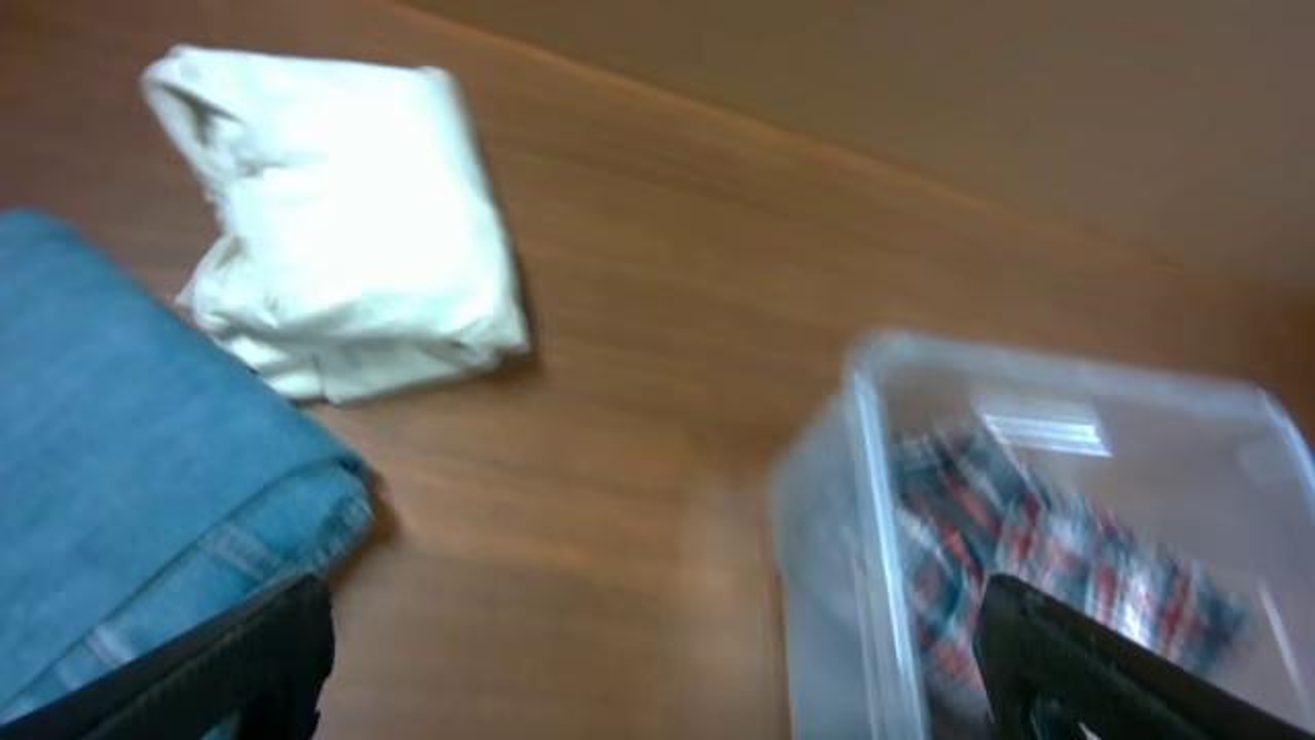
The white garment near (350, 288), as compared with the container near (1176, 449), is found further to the left in the image.
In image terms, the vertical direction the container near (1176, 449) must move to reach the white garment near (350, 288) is up.
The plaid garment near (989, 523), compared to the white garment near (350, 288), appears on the right side in the image.
